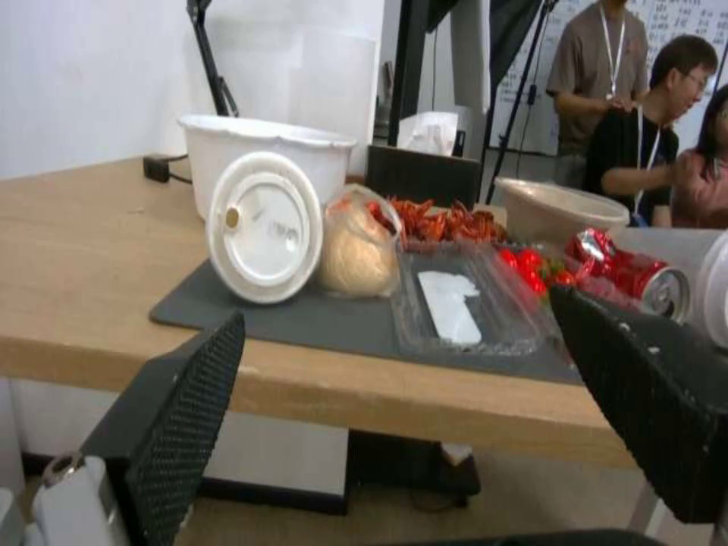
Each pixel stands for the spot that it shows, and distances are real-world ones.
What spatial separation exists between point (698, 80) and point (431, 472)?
66.06 inches

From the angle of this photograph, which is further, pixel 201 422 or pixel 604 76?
pixel 604 76

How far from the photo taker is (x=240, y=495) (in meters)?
1.051

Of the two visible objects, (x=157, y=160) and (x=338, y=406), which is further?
(x=157, y=160)

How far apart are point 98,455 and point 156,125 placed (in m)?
0.910

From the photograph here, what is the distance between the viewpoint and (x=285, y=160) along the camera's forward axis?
0.284 metres

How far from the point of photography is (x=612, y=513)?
1217mm

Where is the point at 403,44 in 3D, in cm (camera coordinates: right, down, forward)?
(10.0, -47.7, 98.8)

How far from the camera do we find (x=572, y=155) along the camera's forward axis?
1924 millimetres

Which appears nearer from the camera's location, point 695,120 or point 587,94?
point 587,94

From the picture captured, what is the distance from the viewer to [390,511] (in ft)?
3.635

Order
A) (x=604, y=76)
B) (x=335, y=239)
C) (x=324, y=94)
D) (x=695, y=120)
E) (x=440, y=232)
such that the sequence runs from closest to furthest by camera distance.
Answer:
(x=335, y=239) → (x=440, y=232) → (x=324, y=94) → (x=604, y=76) → (x=695, y=120)

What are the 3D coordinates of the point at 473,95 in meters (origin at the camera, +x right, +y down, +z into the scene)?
(0.387, -0.504, 1.334)

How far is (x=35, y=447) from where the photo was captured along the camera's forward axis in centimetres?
101.6

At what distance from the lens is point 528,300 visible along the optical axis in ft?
0.994

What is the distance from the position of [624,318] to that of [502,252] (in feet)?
1.071

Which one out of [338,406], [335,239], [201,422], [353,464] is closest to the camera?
[201,422]

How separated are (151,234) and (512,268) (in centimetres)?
37.5

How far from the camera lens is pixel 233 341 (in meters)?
0.105

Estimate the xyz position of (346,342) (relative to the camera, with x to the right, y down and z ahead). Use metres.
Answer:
(-0.014, 0.033, 0.263)

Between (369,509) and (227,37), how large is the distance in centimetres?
99.9

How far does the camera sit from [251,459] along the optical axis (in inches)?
40.46

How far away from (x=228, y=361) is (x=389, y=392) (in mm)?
135
